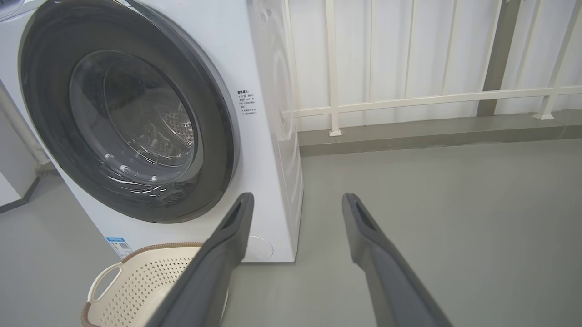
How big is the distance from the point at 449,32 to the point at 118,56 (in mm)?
1299

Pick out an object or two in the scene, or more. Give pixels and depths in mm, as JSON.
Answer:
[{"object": "white railing", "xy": [407, 101], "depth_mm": 1156}]

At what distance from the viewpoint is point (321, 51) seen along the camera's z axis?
109.1 centimetres

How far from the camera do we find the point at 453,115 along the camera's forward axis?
1218mm

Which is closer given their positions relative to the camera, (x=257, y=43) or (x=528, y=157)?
(x=257, y=43)

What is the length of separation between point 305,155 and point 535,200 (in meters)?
0.922

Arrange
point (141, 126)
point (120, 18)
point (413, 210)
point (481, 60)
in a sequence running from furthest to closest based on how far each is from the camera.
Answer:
1. point (481, 60)
2. point (413, 210)
3. point (141, 126)
4. point (120, 18)

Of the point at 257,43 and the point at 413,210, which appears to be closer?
the point at 257,43

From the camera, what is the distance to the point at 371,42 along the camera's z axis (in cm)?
104.6

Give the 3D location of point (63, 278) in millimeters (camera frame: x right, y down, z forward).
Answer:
(-738, 383, 696)

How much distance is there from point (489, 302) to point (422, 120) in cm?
100.8

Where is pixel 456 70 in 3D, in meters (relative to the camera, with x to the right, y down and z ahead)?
(0.833, -0.454, 1.089)

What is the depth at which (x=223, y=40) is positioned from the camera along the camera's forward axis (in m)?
0.371

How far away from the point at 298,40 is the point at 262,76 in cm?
80.0

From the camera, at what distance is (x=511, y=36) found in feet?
3.155

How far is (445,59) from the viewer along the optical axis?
3.519 ft

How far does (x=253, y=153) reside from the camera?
0.464 m

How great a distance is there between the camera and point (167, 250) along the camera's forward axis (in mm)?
592
